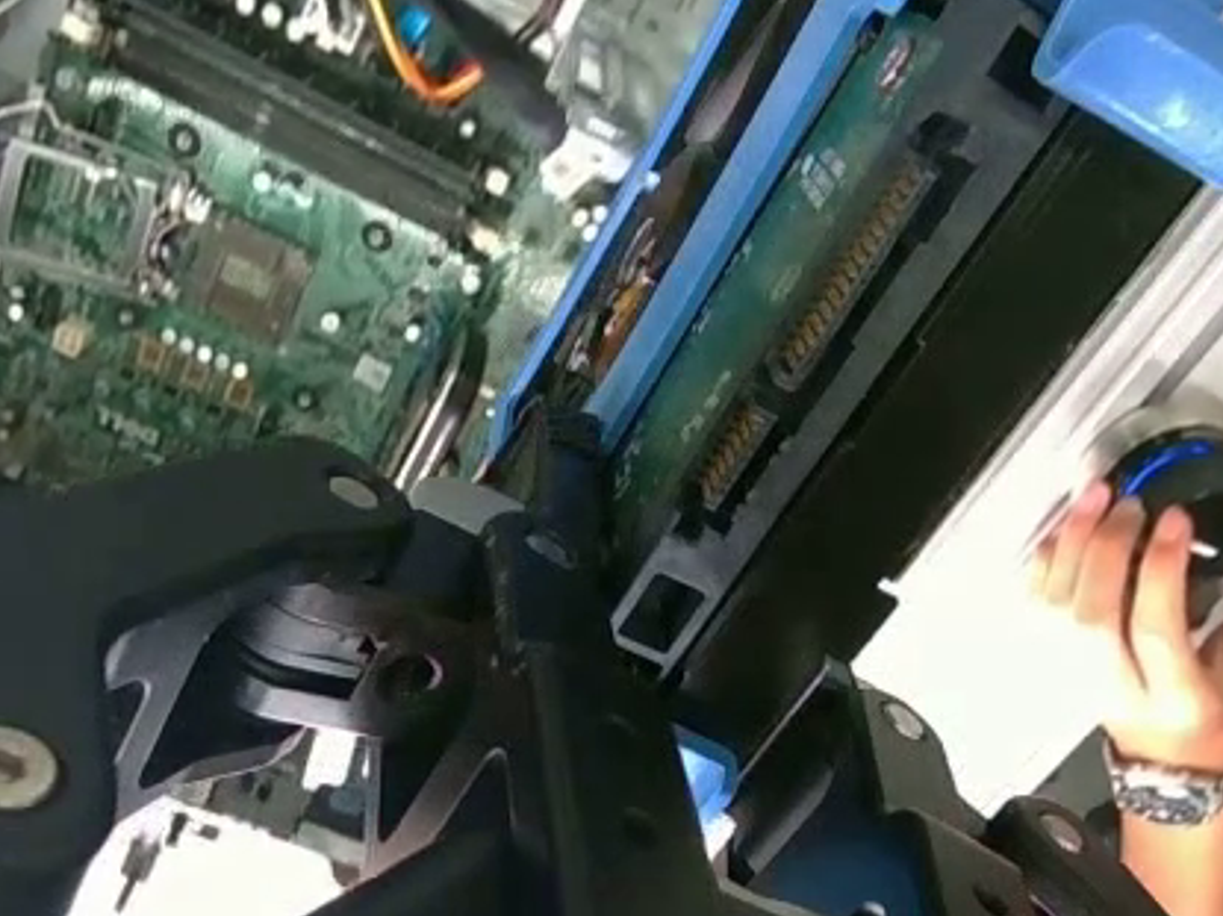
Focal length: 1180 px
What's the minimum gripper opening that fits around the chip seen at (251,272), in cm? Somewhere near 4.0 cm.
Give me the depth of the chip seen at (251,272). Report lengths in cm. 44.2 cm or so.
